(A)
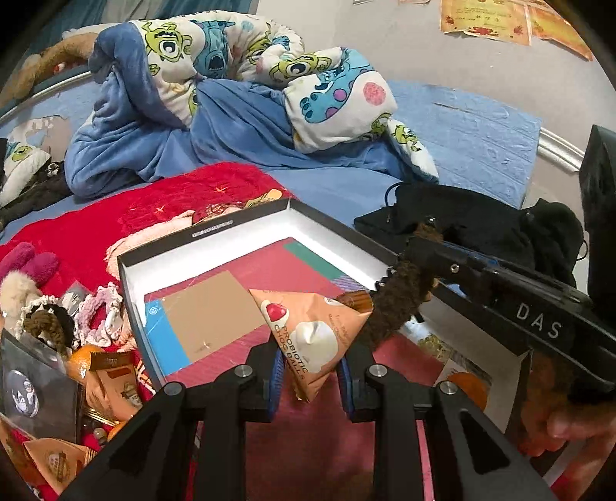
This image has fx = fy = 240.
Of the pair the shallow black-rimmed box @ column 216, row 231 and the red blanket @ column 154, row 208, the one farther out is the red blanket.
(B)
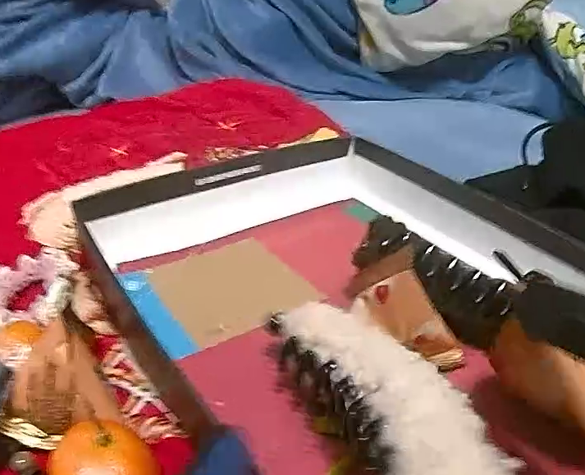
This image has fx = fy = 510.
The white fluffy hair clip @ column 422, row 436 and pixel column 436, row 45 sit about 28.6 inches from each other.
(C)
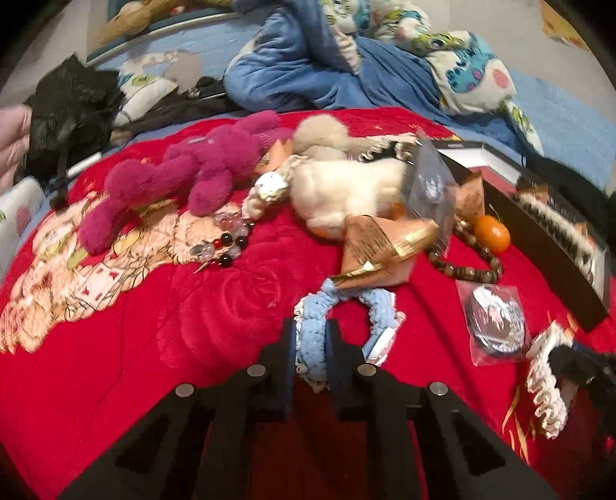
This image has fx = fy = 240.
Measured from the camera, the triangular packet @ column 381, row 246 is 4.3 inches away.
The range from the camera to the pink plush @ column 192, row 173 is 7.4 inches.
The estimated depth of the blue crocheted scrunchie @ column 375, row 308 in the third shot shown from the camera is 4.9 inches.
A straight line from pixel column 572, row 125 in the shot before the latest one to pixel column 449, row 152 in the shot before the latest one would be 5.4 inches long.
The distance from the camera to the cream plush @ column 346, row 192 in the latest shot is 5.9 inches.
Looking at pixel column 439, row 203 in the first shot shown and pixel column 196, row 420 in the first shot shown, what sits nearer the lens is pixel column 196, row 420 in the first shot shown.
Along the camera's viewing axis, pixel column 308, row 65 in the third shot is 20.7 inches out.
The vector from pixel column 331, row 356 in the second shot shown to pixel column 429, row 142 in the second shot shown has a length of 17.1 inches.
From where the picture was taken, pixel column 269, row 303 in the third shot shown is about 5.4 inches away.
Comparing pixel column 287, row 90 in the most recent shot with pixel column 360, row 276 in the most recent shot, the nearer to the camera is pixel column 360, row 276 in the most recent shot.
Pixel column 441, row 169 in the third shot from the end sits 27.0 inches from the camera.
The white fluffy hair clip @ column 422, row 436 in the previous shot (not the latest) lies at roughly 4.5 inches from the camera.
